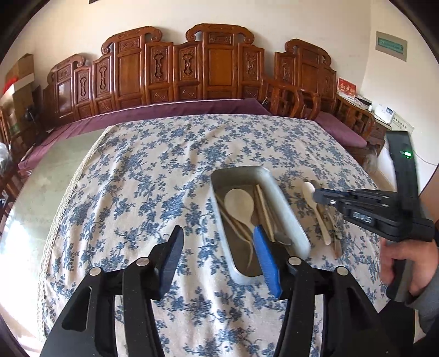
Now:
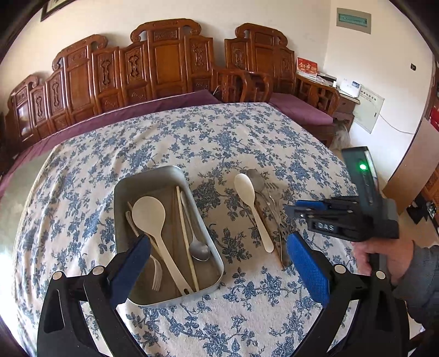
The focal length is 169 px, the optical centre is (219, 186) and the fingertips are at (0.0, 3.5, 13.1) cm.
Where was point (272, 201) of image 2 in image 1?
[328, 208]
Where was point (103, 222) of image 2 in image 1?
[187, 206]
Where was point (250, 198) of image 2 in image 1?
[313, 202]
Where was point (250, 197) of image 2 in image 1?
[313, 201]
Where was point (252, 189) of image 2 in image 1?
[314, 196]
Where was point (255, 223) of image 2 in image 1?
[317, 222]
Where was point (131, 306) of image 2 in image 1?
[221, 283]
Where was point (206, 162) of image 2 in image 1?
[276, 168]
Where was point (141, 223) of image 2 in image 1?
[233, 211]
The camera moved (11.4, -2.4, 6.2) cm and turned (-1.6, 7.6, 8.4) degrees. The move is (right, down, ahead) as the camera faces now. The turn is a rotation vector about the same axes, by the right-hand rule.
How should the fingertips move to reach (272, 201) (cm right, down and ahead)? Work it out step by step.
Same point in image 1: (328, 208)
Lens distortion: too large to triangulate
Depth ≈ 30.9 cm
Right of the camera ≈ 10.2 cm
Down from the camera ≈ 2.9 cm
Offset = (right, down, depth) − fingertips = (10.2, 2.9, 30.9) − (0.0, 3.5, 13.1) = (10.2, -0.6, 17.8) cm
Between the fingers? no
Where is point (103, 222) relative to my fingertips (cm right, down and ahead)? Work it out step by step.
Same point in image 1: (187, 206)
Lens distortion: too large to triangulate
Depth ≈ 24.8 cm
Right of the camera ≈ -21.0 cm
Down from the camera ≈ 6.4 cm
Offset = (right, down, depth) − fingertips = (-21.0, 6.4, 24.8) − (0.0, 3.5, 13.1) = (-21.0, 2.9, 11.7) cm
Between the fingers? no
